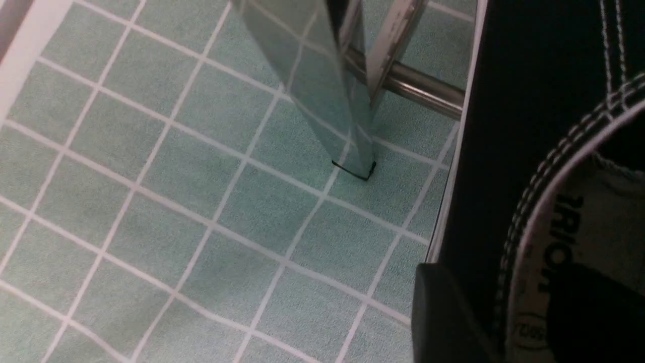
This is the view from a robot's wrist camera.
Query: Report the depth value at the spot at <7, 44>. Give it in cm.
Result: ~27.2 cm
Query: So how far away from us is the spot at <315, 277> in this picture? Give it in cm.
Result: ~24.1 cm
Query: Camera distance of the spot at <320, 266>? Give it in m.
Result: ~0.241 m
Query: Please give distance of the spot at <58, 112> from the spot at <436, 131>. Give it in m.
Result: ~0.216 m
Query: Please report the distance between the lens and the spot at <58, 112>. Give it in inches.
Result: ~10.4 in
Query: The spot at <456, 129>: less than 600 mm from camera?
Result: yes
